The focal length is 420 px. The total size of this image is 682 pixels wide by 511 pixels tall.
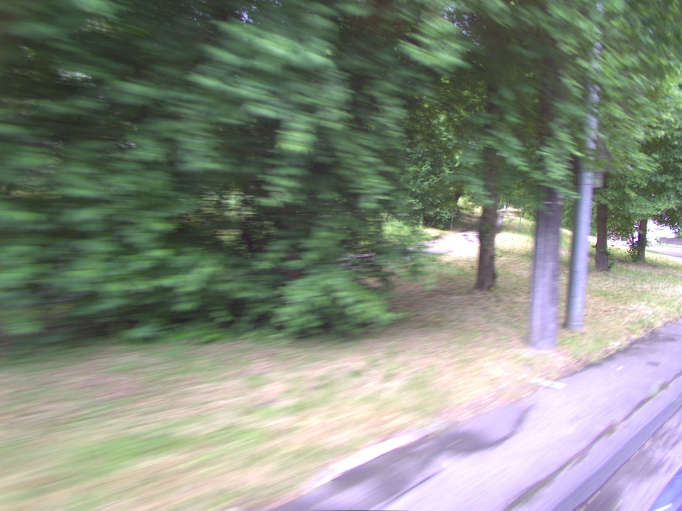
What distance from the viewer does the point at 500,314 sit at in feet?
24.7

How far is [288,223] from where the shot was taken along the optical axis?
16.9 feet

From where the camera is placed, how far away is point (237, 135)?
3945 millimetres

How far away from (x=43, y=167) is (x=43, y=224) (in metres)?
0.49

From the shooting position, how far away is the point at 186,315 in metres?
5.12

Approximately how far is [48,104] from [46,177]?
611 mm

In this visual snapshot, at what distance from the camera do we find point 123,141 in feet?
14.4

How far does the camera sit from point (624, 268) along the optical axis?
18052 millimetres

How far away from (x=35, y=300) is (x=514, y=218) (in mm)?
8387

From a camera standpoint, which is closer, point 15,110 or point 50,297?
point 15,110

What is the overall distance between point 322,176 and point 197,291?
6.00ft

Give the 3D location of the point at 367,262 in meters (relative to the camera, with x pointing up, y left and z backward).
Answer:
(-0.09, -0.35, -5.47)

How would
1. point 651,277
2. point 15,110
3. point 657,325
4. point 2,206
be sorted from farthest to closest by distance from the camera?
point 651,277 > point 657,325 > point 15,110 > point 2,206

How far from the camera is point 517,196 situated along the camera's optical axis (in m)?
5.01

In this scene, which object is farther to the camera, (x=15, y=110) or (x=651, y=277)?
(x=651, y=277)

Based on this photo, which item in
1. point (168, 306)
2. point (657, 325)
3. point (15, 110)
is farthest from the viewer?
point (657, 325)

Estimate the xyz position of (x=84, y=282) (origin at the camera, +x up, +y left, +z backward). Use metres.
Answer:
(-0.25, 2.46, -4.20)

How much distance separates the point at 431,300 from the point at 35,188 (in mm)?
6655

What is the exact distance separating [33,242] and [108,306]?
0.86 metres

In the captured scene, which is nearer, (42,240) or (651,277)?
(42,240)

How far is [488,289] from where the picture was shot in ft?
29.5

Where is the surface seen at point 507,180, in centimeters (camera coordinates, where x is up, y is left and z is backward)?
(84, -196, -486)

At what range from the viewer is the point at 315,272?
181 inches
